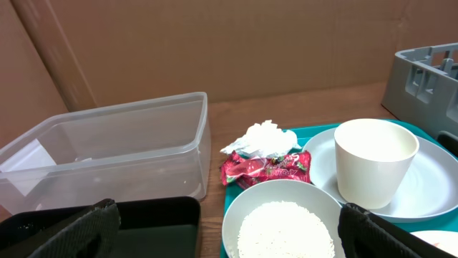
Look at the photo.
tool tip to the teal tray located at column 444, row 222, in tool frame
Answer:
225mm right; 121mm down; 104mm forward.
